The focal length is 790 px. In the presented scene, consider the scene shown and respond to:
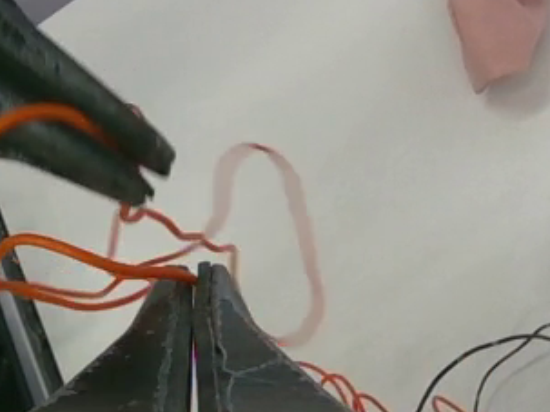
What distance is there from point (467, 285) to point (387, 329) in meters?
0.046

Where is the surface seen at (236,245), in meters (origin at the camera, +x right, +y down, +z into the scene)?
(-0.024, 0.023, 0.464)

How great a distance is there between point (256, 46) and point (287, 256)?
0.168 meters

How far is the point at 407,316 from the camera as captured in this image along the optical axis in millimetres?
410

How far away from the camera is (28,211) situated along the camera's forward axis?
53.5cm

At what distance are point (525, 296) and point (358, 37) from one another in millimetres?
206

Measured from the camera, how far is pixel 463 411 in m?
0.379

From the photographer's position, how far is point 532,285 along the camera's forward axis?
398 millimetres

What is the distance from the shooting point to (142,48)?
1.895 feet

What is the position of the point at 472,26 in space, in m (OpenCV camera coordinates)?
(0.105, -0.096, 0.429)

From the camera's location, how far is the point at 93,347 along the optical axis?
461 millimetres

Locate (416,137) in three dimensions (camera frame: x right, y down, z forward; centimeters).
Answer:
(8.0, -4.0, 46.2)

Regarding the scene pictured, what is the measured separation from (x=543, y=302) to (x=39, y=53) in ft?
1.071

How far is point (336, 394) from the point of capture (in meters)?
0.401

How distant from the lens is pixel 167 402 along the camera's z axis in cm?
8.1

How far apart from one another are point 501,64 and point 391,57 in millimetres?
90

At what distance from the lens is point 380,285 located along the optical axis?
0.423 meters
